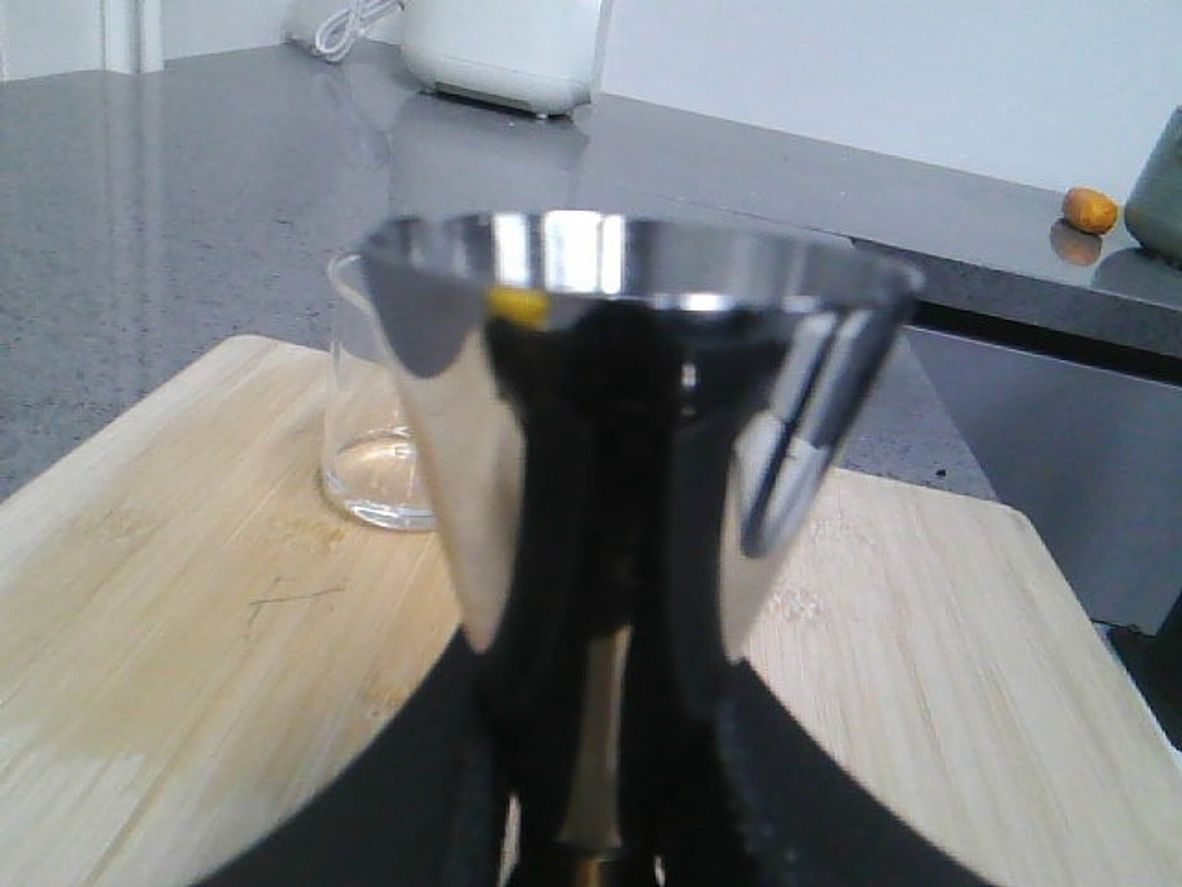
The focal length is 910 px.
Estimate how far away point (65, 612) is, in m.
0.188
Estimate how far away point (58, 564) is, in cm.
20.0
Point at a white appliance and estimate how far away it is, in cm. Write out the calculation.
Location: (519, 54)
Edge pixels: (403, 58), (601, 58)
Span in the image = 601 - 403 = 198 px
Physical span ≈ 21.0 cm
Distance from the camera = focal length × physical span / span in the image = 910 × 21.0 / 198 = 96.5 cm
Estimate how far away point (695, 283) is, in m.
0.133
